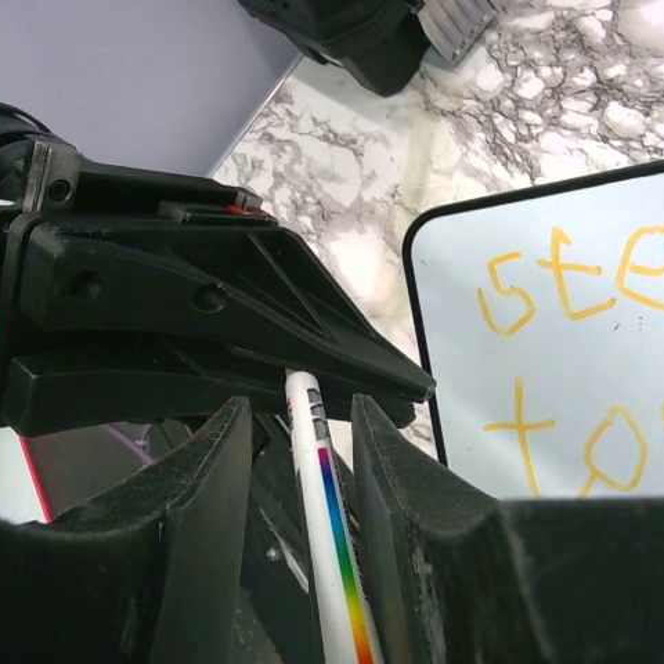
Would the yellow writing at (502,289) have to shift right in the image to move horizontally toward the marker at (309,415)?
no
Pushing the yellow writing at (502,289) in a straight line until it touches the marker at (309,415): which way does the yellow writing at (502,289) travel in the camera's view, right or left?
left
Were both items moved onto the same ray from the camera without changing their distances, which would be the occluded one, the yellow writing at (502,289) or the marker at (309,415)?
the yellow writing
